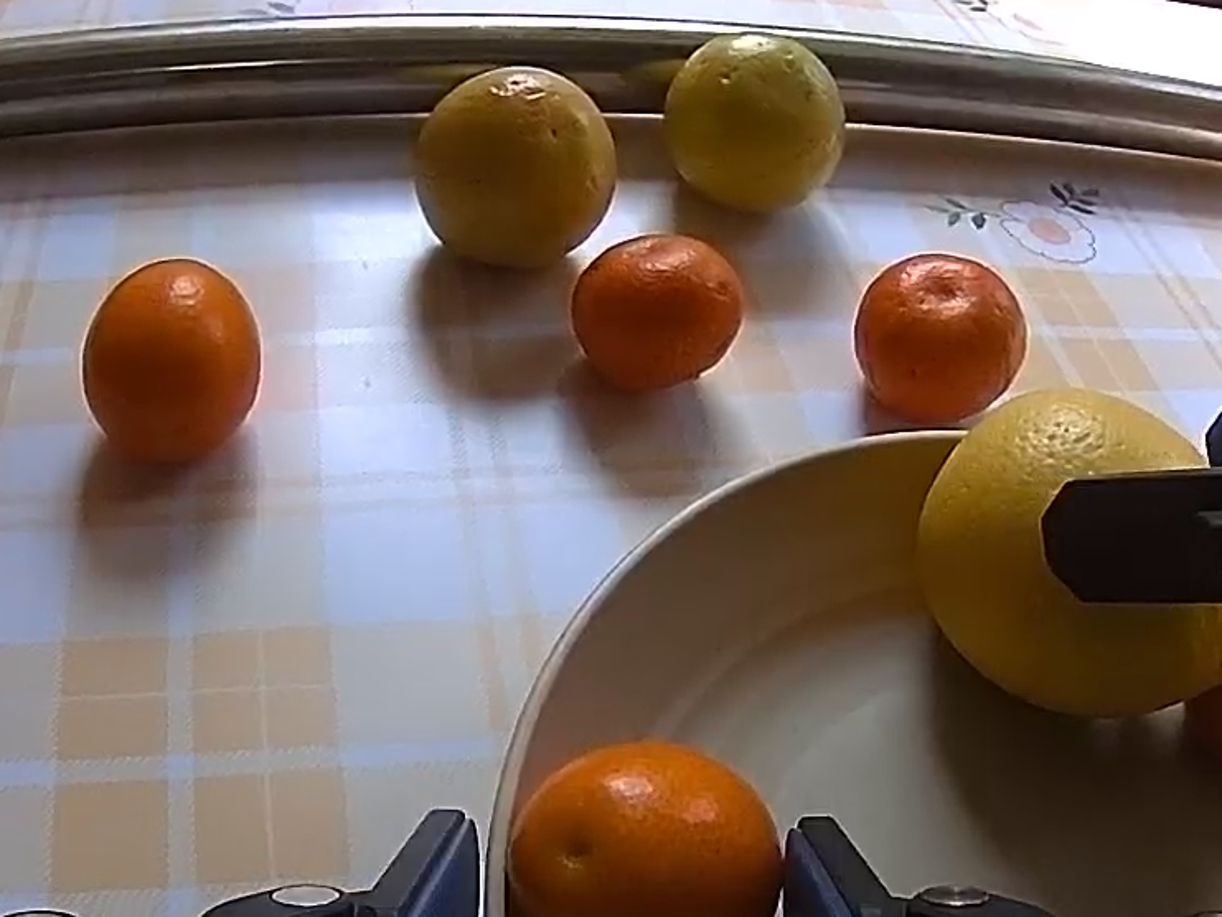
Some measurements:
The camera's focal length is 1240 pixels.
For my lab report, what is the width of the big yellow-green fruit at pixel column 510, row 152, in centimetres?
about 4.4 centimetres

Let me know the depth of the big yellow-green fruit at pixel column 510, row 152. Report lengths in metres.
about 0.255 metres

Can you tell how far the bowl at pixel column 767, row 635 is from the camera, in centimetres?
about 21.6 centimetres

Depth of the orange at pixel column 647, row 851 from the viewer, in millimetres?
about 136 millimetres

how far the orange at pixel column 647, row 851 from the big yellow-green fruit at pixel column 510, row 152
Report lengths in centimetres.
about 17.0 centimetres

